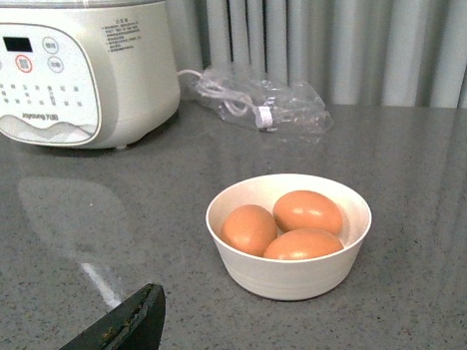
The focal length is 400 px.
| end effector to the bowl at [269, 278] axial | 11.9 cm |
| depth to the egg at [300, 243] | 25.6 cm |
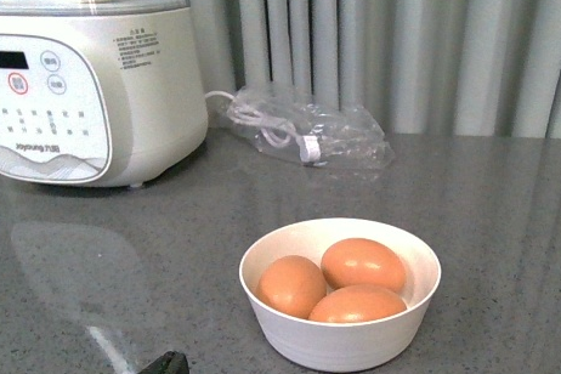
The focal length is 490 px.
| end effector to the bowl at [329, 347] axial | 11.7 cm |
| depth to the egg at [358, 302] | 25.6 cm |
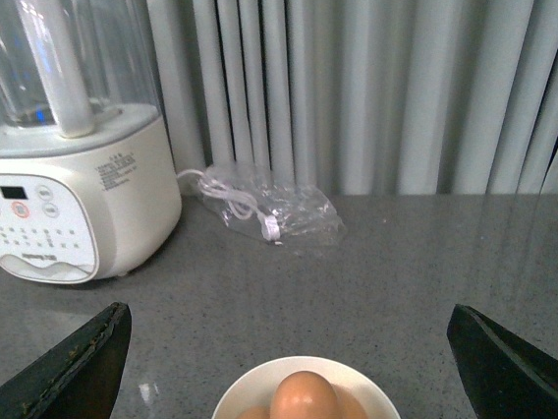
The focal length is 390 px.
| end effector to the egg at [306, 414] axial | 5.6 cm |
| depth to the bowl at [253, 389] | 27.0 cm |
